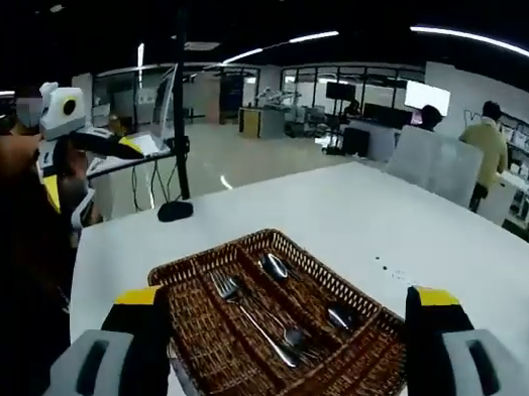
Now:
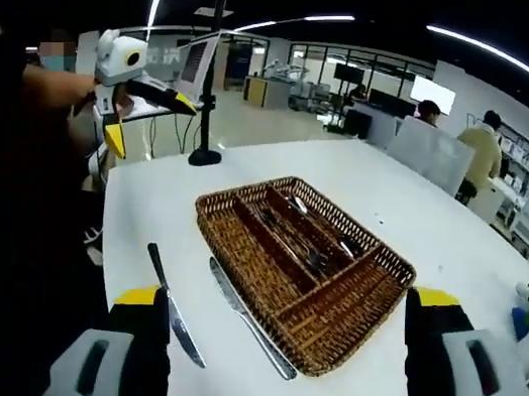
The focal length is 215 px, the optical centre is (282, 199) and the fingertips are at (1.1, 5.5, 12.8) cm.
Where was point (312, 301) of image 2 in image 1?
out of view
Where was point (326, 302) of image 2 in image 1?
[306, 394]
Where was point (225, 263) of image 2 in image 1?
[183, 348]
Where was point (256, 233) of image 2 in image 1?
[220, 311]
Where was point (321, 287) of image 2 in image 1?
[298, 384]
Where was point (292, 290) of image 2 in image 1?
[262, 382]
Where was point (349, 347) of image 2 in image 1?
out of view
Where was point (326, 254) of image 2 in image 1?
[310, 330]
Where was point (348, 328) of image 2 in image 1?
out of view
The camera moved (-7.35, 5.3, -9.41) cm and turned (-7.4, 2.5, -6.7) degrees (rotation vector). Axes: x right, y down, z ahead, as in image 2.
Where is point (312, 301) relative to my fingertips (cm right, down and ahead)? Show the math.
In image 1: out of view, so can't triangulate
Depth by eye: about 28.2 cm
Right of the camera: about 4.4 cm
Down from the camera: about 14.8 cm
Offset = (right, down, depth) - fingertips = (4.4, 14.8, 28.2) - (1.1, 5.5, 12.8) = (3.3, 9.3, 15.4) cm
If I closed now, would that point be between the fingertips? no
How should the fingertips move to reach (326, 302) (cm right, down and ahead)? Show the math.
In image 1: (306, 394)
Lens distortion: too large to triangulate
Depth by eye: about 29.4 cm
Right of the camera: about 6.8 cm
Down from the camera: about 15.8 cm
Offset = (right, down, depth) - fingertips = (6.8, 15.8, 29.4) - (1.1, 5.5, 12.8) = (5.7, 10.3, 16.6) cm
If I closed now, would that point be between the fingertips? no
